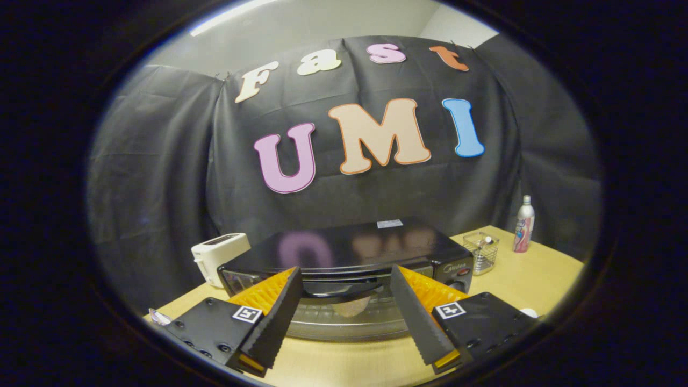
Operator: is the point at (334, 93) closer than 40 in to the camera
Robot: Yes.
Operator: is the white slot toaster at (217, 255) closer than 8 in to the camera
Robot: No.
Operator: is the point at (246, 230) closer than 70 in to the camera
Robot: Yes.
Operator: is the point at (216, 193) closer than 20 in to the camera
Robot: No.
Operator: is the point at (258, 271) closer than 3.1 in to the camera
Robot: No.
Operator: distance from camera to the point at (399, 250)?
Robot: I'd estimate 20.1 cm.
